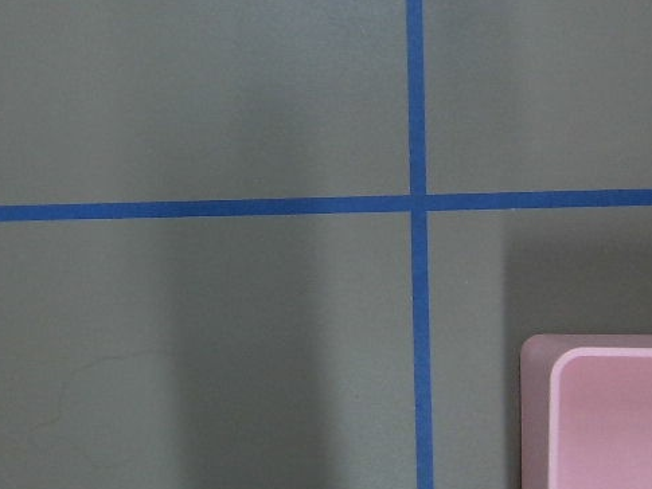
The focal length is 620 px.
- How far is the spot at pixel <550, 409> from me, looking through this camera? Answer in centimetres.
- 27.5 centimetres
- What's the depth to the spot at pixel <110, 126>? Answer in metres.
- 0.395 metres
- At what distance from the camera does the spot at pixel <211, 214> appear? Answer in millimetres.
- 390 millimetres
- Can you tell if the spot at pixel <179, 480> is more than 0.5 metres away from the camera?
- nope
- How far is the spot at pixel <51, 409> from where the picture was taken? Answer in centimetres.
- 40.0 centimetres
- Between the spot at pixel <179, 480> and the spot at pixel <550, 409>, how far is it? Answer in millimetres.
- 236 millimetres
